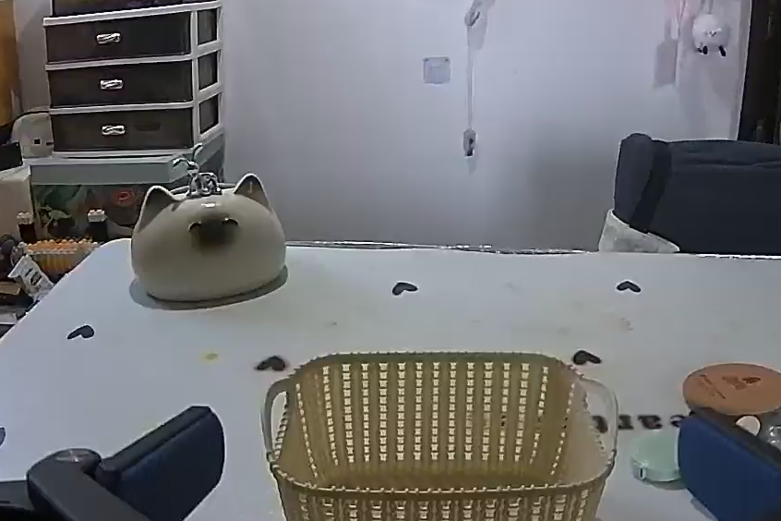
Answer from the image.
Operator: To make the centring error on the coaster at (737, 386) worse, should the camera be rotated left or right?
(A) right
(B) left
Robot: (B)
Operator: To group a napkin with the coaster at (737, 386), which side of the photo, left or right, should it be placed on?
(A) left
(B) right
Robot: (B)
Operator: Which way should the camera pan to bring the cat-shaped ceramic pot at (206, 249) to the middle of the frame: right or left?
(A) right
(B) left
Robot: (B)
